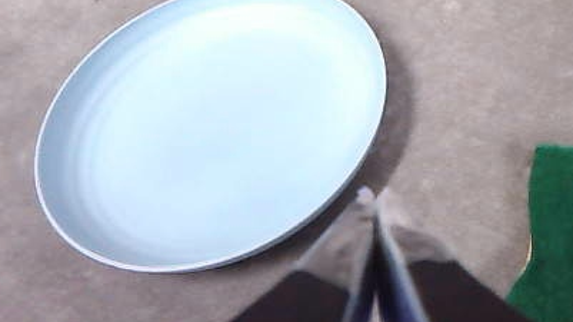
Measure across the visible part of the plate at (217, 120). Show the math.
Actual span ≈ 19.5 cm
Edges: (44, 211), (377, 44)
Span in the image = √((377 - 44)² + (211 - 44)²) = 373 px
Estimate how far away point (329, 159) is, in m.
0.35
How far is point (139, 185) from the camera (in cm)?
35.8
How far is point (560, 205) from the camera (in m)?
0.28
